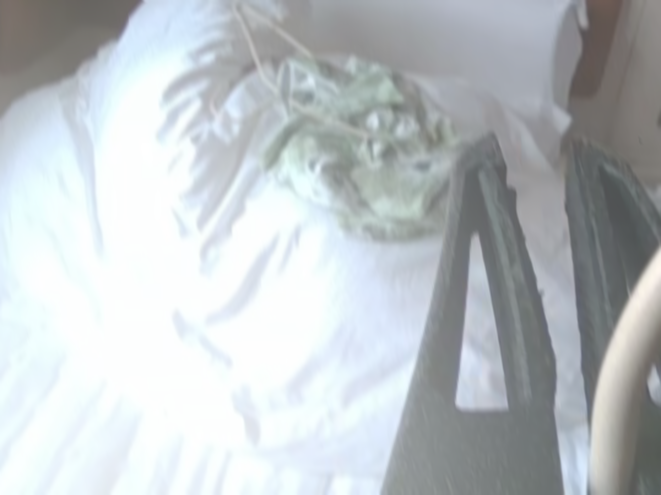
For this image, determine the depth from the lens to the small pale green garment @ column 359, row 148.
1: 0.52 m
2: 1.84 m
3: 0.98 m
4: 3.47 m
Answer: 3
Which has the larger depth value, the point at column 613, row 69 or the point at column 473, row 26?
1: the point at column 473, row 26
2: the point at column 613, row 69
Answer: 2
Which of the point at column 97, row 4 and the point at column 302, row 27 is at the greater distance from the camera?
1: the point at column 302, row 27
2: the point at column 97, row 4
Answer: 2
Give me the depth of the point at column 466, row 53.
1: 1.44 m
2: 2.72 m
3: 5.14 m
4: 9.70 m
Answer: 1
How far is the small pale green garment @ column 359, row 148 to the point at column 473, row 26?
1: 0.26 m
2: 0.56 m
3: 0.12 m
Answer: 2
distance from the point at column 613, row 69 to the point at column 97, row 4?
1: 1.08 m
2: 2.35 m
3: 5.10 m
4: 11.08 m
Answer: 1
